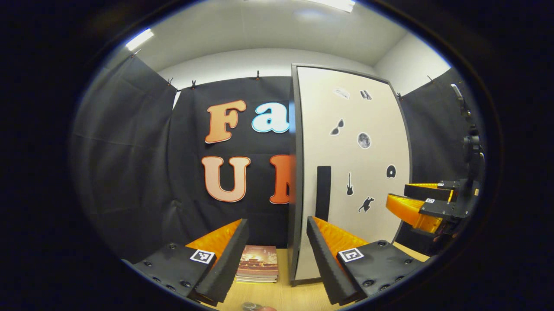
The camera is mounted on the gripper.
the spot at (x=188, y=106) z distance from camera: 82.3 cm.
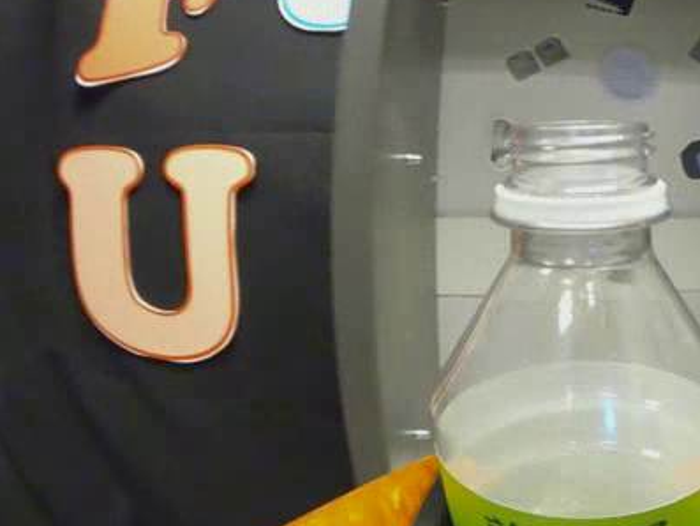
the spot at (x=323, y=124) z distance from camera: 63.9 cm.
